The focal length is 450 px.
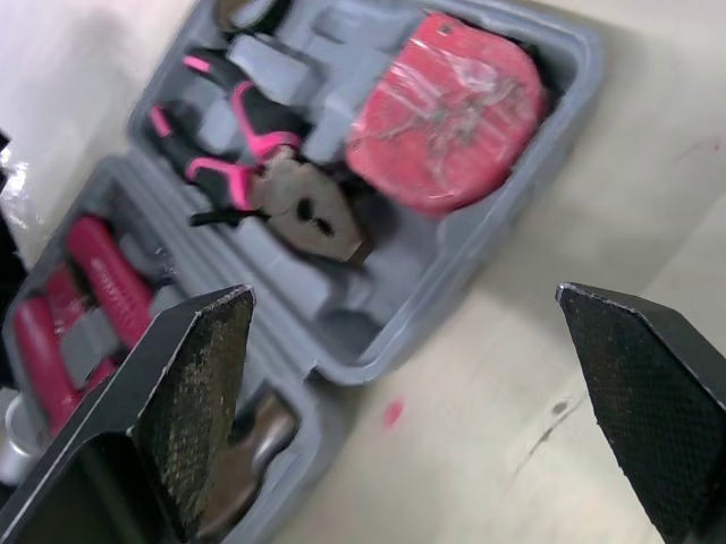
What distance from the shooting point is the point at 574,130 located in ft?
0.388

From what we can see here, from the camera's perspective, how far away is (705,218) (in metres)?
0.109

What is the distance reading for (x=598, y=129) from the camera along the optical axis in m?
0.124

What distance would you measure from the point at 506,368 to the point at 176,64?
214mm

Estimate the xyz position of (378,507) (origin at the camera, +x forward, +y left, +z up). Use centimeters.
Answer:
(13.9, -0.4, -7.3)

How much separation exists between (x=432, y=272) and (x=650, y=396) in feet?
0.214

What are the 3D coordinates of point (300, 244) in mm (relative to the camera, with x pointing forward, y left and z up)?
(156, 23, 11)

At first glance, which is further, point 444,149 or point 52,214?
point 52,214

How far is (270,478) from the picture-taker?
142mm

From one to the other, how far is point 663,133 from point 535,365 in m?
0.071

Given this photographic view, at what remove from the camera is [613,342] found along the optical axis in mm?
79

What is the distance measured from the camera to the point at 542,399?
0.396 feet

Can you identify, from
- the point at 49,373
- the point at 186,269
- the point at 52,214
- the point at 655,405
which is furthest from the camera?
the point at 52,214

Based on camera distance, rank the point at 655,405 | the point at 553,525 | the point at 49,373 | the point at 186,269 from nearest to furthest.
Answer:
the point at 655,405, the point at 553,525, the point at 186,269, the point at 49,373

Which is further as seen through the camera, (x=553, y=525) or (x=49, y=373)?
(x=49, y=373)

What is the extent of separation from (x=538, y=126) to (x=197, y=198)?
14.0 cm

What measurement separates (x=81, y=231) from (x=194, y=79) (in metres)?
0.102

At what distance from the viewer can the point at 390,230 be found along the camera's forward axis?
0.146 metres

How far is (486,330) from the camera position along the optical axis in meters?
0.132

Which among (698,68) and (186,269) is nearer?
(698,68)

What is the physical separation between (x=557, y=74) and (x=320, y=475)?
0.141m

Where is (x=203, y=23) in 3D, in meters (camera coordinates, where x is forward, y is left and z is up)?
(0.218, 0.080, 0.125)

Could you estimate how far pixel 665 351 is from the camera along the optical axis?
0.213 feet
